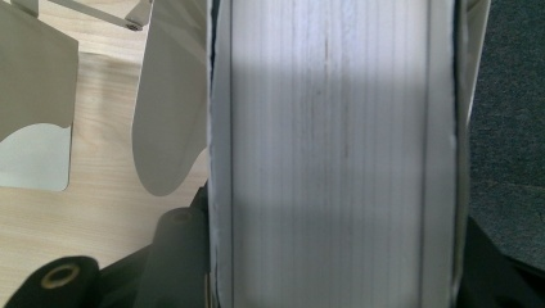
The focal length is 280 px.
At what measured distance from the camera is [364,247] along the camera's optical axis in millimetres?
62

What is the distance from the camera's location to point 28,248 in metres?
0.26

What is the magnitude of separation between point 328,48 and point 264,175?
3.1 cm

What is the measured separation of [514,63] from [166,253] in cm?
115.5

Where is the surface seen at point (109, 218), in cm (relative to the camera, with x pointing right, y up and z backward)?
(-15.2, -6.1, -26.1)

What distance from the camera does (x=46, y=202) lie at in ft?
0.86

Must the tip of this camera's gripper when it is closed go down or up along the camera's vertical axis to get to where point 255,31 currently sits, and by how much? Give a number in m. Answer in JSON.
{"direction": "up", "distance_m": 0.035}

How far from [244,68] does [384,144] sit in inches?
1.38

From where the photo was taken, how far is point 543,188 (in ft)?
2.85

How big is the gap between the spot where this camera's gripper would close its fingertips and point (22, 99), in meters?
0.20

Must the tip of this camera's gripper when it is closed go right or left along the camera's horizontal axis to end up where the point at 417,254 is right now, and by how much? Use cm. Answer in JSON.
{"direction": "right", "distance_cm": 2.3}

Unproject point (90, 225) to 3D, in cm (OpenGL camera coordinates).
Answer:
(-17.1, -6.7, -26.1)

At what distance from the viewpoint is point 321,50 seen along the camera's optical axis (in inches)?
2.38

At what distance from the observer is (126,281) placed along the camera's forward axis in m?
0.06

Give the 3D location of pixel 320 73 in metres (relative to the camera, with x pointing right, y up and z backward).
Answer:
(0.011, 0.018, -0.061)

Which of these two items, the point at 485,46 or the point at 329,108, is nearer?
the point at 329,108

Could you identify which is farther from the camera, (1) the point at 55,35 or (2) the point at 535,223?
(2) the point at 535,223

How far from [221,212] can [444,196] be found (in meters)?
0.05

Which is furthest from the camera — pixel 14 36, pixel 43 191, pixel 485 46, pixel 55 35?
pixel 485 46

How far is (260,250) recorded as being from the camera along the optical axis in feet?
0.21

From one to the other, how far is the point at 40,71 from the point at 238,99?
8.65 inches

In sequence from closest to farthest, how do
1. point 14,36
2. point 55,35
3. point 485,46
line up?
point 14,36 → point 55,35 → point 485,46

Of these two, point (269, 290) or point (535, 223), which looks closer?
point (269, 290)

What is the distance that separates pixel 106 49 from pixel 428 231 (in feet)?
0.97

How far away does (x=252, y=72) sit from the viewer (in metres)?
0.06

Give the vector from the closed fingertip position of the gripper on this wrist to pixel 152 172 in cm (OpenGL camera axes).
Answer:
(-6.3, 0.0, -1.3)

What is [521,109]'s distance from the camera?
86.5 centimetres
